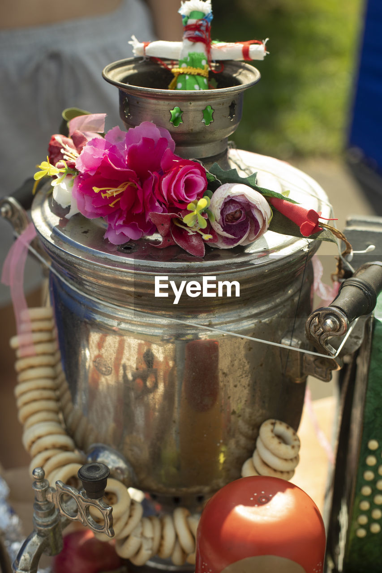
Question: teleop here, will the samovar body located at 186,342 fit between the pads at 37 centimetres open? Reply YES or NO.
Answer: YES.

Question: In the real world, how long is the artificial flower arrangement? Report lengths in centimetres.
Answer: 23.8 centimetres or so.

Question: Find the distance between the samovar body located at 186,342 and the camera. Report lengths in centimetres.
Answer: 74.2 centimetres.

